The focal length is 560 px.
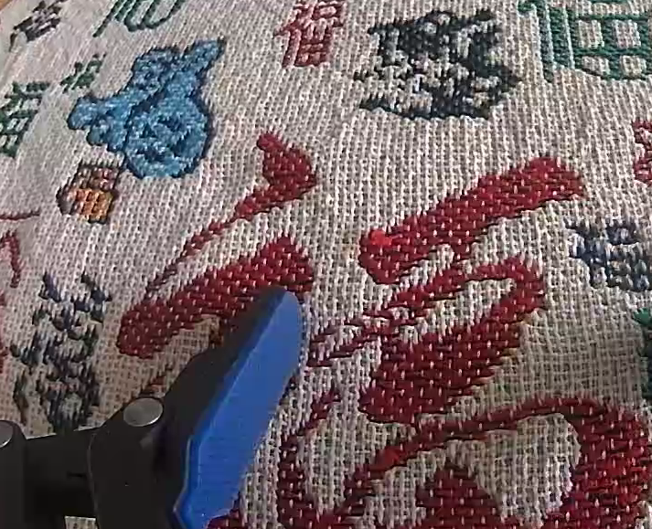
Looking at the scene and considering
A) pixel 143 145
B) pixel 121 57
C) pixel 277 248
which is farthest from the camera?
pixel 121 57

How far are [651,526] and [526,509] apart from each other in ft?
0.083

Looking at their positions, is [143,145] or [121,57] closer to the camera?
[143,145]

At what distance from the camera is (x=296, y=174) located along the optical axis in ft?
0.482

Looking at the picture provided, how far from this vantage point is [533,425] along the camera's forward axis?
0.106m

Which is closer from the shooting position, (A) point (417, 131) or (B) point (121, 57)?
(A) point (417, 131)

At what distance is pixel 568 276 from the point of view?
0.117m

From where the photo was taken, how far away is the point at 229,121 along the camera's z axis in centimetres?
16.2

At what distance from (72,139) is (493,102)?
13.6 centimetres

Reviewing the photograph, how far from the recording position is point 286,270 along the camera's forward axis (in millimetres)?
135

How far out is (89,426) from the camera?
128 mm

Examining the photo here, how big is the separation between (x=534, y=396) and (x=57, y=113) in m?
0.176

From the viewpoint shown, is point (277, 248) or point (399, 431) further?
point (277, 248)

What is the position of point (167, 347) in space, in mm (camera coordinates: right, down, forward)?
(-39, 21, 133)

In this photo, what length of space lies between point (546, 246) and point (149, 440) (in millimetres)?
93

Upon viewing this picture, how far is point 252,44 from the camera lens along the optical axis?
0.176 meters

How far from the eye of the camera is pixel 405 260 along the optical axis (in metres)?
0.129

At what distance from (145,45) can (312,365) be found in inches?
5.32

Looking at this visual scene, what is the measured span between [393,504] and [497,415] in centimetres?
2.8

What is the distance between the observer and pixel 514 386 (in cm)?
11.0

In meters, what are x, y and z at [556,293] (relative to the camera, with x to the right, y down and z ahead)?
(0.050, 0.007, 0.117)

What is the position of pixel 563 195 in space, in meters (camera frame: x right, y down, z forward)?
(0.057, -0.016, 0.126)

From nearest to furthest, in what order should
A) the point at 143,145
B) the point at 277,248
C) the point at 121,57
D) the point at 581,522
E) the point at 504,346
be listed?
the point at 581,522, the point at 504,346, the point at 277,248, the point at 143,145, the point at 121,57
